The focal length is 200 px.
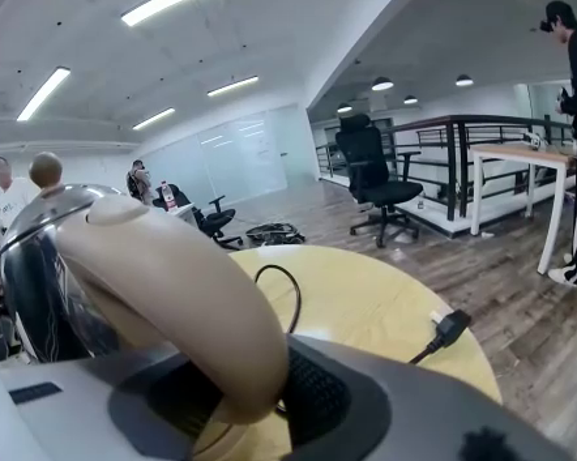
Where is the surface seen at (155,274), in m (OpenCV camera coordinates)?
(-0.046, 0.016, 0.058)

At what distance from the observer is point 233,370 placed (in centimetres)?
6.3

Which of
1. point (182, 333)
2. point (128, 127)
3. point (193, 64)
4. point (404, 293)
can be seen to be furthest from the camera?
point (128, 127)

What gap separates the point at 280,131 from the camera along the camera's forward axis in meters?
4.686

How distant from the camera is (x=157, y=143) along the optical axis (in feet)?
13.370

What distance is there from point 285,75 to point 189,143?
293.3 centimetres

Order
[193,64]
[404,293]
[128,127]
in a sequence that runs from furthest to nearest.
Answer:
[128,127] > [193,64] > [404,293]

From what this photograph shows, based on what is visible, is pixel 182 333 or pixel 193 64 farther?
pixel 193 64

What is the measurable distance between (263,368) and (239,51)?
16.222 feet

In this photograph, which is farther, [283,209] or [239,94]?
[239,94]

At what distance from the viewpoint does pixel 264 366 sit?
0.069m

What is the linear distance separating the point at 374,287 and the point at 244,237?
97.50 inches

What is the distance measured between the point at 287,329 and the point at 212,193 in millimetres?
4916

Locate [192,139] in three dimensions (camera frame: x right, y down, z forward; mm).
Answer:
(-2296, -2292, 4229)

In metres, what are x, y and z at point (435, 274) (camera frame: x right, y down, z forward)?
(1.022, 0.294, 1.223)

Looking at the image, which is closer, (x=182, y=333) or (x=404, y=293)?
(x=182, y=333)

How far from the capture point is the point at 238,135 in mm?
4455

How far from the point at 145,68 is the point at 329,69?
342.2 cm

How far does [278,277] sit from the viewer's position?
1.057ft

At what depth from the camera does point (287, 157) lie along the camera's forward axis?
191.93 inches

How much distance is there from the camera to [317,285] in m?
0.283

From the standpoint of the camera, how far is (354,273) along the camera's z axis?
290 millimetres

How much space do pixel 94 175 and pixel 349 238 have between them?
16.949ft
